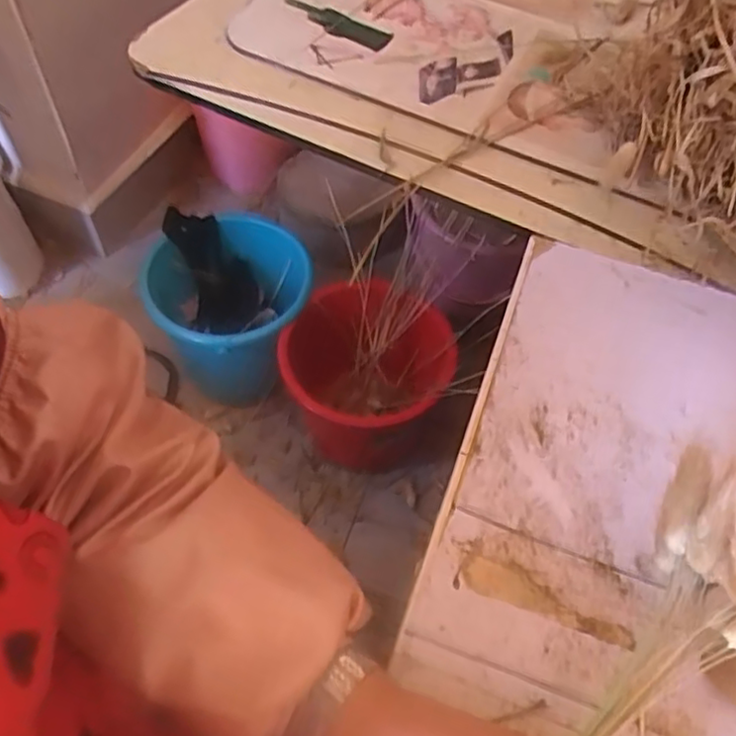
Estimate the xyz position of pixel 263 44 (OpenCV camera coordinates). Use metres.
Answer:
(-0.106, -0.330, 0.669)

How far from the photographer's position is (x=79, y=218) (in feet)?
3.473

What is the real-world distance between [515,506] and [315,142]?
0.412m

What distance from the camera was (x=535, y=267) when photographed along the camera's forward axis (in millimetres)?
477

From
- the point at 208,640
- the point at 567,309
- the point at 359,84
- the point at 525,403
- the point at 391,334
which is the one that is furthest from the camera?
the point at 391,334

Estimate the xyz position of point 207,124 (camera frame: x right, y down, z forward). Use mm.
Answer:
(-275, -418, 1123)

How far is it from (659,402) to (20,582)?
1.181 feet

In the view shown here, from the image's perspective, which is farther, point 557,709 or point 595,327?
point 595,327

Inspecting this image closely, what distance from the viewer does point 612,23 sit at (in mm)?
725

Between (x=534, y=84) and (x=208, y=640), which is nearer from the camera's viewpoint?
(x=208, y=640)

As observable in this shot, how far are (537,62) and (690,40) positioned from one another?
0.264 meters

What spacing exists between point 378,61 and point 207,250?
39.0 centimetres

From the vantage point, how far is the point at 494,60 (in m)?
0.671

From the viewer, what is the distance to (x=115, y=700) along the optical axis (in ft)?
0.973

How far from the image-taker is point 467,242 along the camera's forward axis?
0.901 m

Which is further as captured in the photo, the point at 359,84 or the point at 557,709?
the point at 359,84

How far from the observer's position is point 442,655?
0.328m

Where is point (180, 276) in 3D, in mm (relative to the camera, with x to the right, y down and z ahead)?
(-262, -128, 917)

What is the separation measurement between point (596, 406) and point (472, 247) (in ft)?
1.733

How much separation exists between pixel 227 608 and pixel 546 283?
1.040 feet

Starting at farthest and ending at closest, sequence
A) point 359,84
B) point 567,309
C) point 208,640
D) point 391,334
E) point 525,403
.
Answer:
point 391,334
point 359,84
point 567,309
point 525,403
point 208,640

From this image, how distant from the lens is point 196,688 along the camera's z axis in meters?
0.269

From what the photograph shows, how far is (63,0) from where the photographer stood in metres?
1.039
